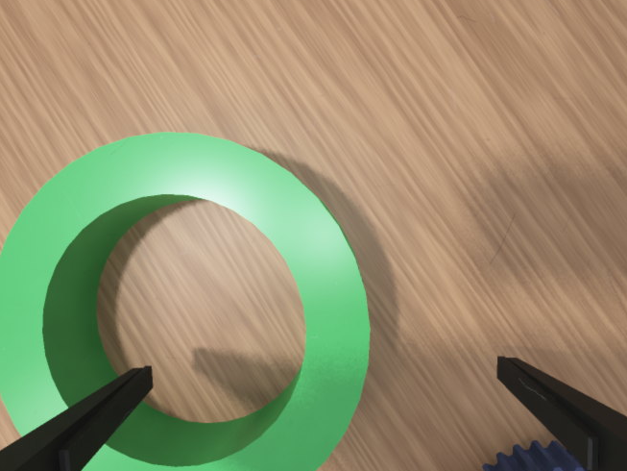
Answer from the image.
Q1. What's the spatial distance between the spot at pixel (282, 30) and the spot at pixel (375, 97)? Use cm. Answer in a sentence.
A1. It comes to 3.8 centimetres.

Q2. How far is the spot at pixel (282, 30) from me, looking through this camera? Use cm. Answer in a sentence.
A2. The camera is 12.7 centimetres from the spot at pixel (282, 30).

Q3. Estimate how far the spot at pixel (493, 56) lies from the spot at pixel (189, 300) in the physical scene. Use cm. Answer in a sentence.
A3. It comes to 12.6 centimetres.

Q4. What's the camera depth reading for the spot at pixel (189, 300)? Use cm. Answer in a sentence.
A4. I'd estimate 13.3 centimetres.

